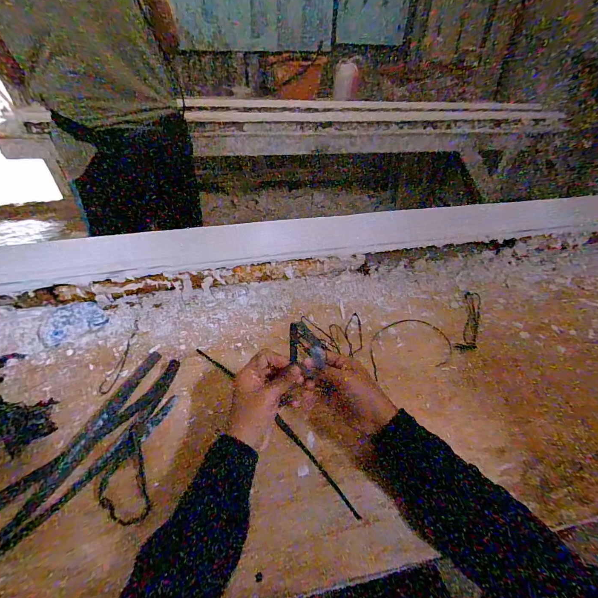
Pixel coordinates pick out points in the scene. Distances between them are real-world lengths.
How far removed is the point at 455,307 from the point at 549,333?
0.158 meters

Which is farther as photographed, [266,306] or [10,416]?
[266,306]

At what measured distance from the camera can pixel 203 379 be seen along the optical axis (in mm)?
488

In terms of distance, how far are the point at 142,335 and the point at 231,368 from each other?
6.40 inches

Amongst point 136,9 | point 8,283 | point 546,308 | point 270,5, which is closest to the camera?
point 8,283

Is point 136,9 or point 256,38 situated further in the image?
point 256,38

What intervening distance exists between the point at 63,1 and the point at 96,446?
93.6cm

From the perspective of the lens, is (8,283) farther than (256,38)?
No

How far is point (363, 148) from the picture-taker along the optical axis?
1355 mm

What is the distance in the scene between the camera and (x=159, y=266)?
22.65 inches

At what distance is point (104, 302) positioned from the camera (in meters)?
0.585

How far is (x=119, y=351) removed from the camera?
517mm

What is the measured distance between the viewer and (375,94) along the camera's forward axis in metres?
1.556

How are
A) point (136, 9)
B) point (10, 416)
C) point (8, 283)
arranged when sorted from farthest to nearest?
point (136, 9), point (8, 283), point (10, 416)

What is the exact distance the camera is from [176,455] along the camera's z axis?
41.6 centimetres

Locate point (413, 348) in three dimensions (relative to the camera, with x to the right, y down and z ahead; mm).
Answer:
(189, 80, 542)

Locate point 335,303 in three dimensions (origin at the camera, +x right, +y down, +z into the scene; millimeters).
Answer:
(68, 7, 602)

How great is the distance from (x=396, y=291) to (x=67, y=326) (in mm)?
567

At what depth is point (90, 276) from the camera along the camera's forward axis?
0.555m

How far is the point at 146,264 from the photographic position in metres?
0.569

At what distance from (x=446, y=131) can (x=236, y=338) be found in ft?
4.217

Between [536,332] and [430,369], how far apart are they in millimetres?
230

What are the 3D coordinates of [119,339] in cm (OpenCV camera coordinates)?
(-28.5, 6.4, 53.2)
